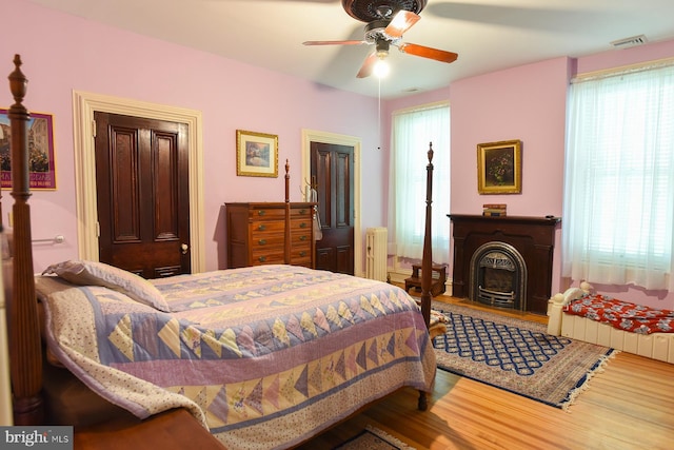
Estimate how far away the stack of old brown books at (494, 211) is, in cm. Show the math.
Endpoints: (482, 210), (506, 210)
Actual size ~ 30.4 cm
Apparent size = 506 - 482 = 24 px
Focal length ~ 380 px
Depth = focal length * actual size / apparent size = 380 * 30.4 / 24 = 481.3 cm
